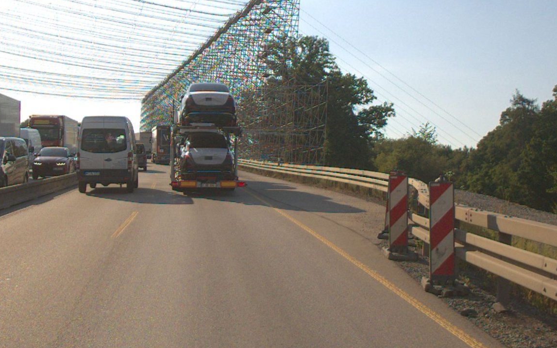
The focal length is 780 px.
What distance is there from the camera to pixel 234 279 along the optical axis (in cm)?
946

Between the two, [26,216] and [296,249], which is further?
[26,216]

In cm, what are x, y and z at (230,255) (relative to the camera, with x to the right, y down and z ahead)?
(-71, 114, 1158)

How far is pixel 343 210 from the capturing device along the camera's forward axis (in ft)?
68.9

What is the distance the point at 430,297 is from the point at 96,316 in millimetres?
3639

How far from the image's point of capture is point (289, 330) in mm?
6834

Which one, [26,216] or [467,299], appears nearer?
[467,299]

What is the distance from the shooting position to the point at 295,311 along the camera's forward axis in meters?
7.59

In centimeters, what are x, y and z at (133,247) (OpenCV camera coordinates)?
(-229, 112, 1236)

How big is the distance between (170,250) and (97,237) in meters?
2.06

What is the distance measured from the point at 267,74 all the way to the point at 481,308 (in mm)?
64699

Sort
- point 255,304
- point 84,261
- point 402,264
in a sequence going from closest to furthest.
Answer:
point 255,304 < point 84,261 < point 402,264

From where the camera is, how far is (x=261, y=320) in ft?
23.6

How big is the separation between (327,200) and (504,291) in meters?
16.8

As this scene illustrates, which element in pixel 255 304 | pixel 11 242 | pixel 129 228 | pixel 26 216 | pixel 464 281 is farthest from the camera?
pixel 26 216

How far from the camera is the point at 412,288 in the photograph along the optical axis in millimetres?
9151

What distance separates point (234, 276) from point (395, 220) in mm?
3484

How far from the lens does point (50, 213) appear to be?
59.9ft

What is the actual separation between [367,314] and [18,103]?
37.0 metres

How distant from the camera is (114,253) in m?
11.4

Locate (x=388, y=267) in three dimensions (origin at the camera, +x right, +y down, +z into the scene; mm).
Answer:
(1475, 1200, 10744)

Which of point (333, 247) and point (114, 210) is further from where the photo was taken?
point (114, 210)

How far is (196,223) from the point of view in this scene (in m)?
16.5
